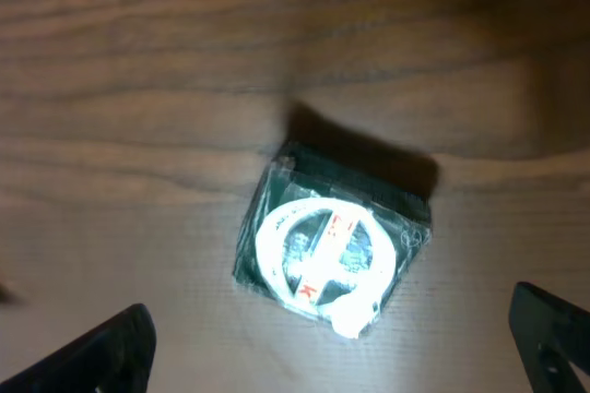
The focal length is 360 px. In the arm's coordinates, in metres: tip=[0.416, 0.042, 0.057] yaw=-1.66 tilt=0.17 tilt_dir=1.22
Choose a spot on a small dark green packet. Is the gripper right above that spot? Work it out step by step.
Small dark green packet: at (334, 236)
Where the gripper would land: (339, 244)
Offset right in the image ≈ -0.001 m
Offset up in the image ≈ 0.004 m
Image right, in the arm's axes = (cos(yaw), sin(yaw)) = (cos(-1.66), sin(-1.66)) = (-0.089, -0.996)
Image up, in the arm's axes = (-sin(yaw), cos(yaw)) = (0.996, -0.089)
Move = offset right × image right + offset up × image up = -0.001 × (-0.089, -0.996) + 0.004 × (0.996, -0.089) = (0.004, 0.001) m
Target = tip + move = (0.416, 0.042) + (0.004, 0.001) = (0.420, 0.043) m
Length of the move = √(0.004² + 0.001²) = 0.004 m
Lined up (within 0.02 m)? 0.004 < 0.02, so yes
